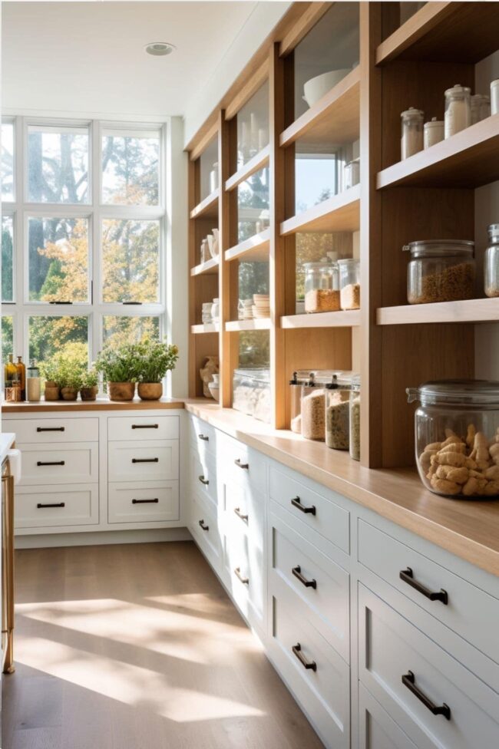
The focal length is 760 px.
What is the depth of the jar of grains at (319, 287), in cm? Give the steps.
Edges: (321, 261), (321, 312)
Real size ≈ 19.7 cm
Size in pixels = 312 - 261 = 51 px
Distance from the camera = focal length · real size / size in pixels = 760 · 19.7 / 51 = 293.6 cm
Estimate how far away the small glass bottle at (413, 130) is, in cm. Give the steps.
Edges: (412, 107), (412, 156)
Real size ≈ 13.7 cm
Size in pixels = 156 - 107 = 49 px
Distance from the camera = focal length · real size / size in pixels = 760 · 13.7 / 49 = 212.5 cm
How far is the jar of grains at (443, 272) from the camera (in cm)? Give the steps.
Edges: (406, 272), (475, 272)
Real size ≈ 18.2 cm
Size in pixels = 475 - 406 = 69 px
Distance from the camera = focal length · real size / size in pixels = 760 · 18.2 / 69 = 200.5 cm
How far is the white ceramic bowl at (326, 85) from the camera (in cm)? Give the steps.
Edges: (307, 105), (349, 68)
Real size ≈ 21.2 cm
Size in pixels = √((349 - 307)² + (105 - 68)²) = 56 px
Distance from the camera = focal length · real size / size in pixels = 760 · 21.2 / 56 = 287.7 cm
